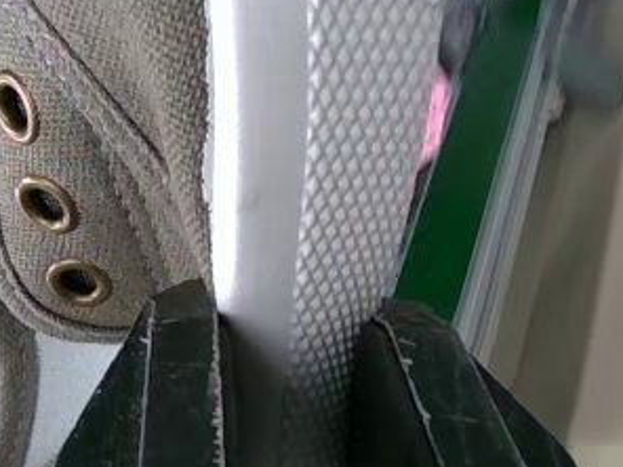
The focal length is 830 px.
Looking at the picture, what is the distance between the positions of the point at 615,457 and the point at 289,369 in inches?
13.94

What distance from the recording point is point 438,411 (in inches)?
2.86

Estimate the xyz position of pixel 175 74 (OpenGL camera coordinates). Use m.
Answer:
(-0.016, 0.019, -0.098)

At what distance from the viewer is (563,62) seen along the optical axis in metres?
0.570

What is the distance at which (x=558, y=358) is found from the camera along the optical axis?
47.5 cm

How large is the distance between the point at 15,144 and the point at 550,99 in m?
0.492

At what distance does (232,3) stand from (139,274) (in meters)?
0.058

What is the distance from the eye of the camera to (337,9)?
75mm

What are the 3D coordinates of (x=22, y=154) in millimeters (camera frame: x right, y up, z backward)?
(-40, 11, -112)

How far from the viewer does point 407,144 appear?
0.083m

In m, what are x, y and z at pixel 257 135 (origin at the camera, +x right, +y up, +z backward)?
(-0.005, 0.009, -0.077)

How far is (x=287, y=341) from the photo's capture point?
85 mm

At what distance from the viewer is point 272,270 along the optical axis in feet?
0.271

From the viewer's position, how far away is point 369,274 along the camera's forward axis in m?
0.086

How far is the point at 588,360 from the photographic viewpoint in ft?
1.492
